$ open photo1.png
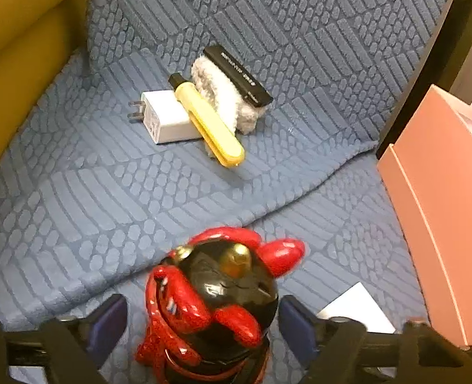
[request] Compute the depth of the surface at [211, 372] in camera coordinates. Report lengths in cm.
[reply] 12.1
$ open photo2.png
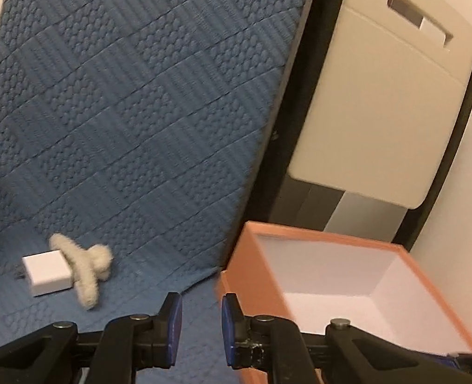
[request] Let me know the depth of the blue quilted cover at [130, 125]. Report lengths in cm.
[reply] 39.5
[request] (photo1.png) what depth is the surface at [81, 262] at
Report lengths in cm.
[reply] 19.4
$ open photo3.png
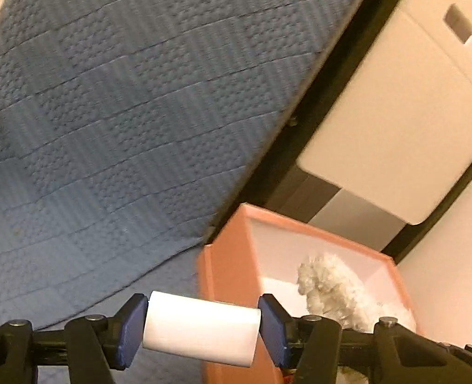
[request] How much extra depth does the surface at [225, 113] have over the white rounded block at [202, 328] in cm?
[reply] 26.1
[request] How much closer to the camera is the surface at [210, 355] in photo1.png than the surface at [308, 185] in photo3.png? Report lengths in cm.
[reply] 35.6
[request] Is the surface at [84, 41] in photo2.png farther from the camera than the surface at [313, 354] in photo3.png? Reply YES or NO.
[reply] YES
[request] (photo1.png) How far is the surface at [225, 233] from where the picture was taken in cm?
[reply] 14.0
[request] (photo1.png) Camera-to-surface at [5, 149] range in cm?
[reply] 22.8
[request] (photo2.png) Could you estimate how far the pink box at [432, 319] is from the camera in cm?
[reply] 44.3
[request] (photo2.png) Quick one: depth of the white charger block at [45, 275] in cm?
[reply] 35.1
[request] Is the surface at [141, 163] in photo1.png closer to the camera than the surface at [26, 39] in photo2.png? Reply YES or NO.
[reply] YES
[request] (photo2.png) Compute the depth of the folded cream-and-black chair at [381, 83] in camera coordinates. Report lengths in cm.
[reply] 42.4
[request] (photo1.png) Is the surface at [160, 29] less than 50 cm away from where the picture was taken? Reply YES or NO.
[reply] YES
